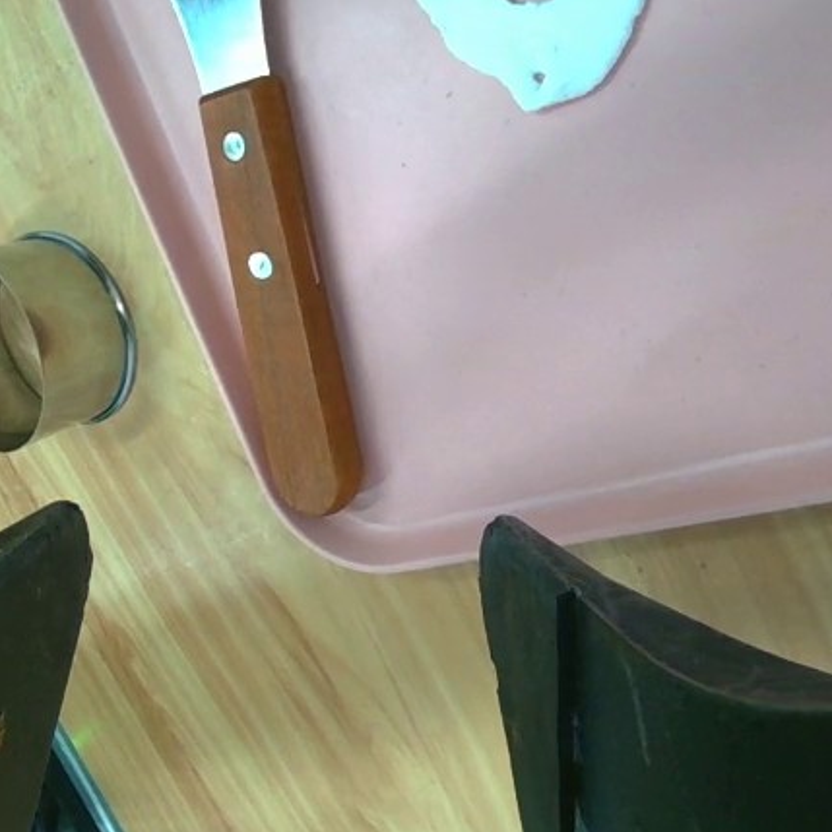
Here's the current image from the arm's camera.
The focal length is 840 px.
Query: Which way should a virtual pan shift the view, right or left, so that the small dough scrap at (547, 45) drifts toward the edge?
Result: left
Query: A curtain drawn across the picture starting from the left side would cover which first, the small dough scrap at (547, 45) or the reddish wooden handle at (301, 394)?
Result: the reddish wooden handle
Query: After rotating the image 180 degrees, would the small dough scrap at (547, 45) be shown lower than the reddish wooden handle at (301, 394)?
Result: yes
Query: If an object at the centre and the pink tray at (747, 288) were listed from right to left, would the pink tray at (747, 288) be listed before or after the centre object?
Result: before
